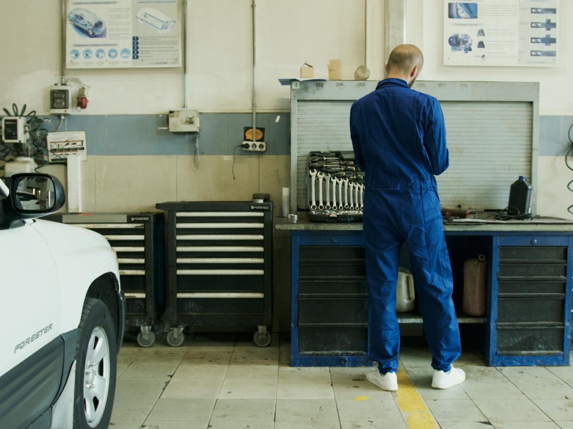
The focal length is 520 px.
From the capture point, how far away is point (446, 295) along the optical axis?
2513mm

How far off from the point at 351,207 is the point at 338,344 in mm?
844

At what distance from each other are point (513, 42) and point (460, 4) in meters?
0.45

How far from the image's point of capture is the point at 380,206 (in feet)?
8.19

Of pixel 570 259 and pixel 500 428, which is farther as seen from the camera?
pixel 570 259

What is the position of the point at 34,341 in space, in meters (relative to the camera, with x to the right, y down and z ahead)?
(-0.65, 0.33, 1.31)

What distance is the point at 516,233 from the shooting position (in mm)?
2814

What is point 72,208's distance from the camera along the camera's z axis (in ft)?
11.5

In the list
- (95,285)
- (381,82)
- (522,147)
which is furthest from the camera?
(522,147)

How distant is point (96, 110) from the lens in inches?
139

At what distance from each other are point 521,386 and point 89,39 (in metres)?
3.36

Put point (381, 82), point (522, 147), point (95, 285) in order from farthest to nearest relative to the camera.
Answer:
point (522, 147)
point (381, 82)
point (95, 285)

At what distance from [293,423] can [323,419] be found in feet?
0.44

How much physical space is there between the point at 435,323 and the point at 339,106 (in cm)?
153

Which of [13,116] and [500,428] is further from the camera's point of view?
[13,116]

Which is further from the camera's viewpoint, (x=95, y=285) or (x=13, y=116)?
(x=13, y=116)

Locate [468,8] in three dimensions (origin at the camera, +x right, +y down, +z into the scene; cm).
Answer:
(123, -140, 351)

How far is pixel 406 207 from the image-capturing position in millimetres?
2444

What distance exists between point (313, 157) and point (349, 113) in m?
0.36

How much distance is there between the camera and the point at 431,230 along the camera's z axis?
246 centimetres

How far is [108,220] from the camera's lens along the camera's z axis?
3153 millimetres

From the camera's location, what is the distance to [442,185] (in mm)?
3434

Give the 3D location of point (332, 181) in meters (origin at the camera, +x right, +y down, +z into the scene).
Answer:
(0.29, -0.21, 3.25)
